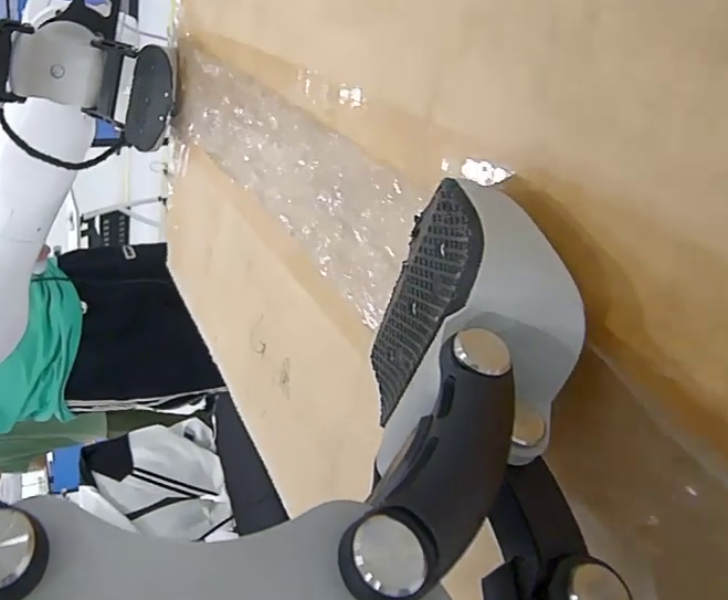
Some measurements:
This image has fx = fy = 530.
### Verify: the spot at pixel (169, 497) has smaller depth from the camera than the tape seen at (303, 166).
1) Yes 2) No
2

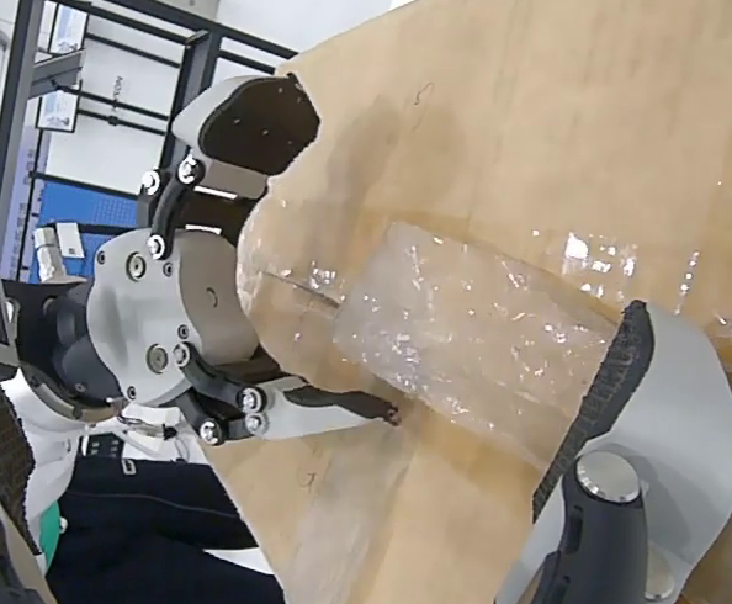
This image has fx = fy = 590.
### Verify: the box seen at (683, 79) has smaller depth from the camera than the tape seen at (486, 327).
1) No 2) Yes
2

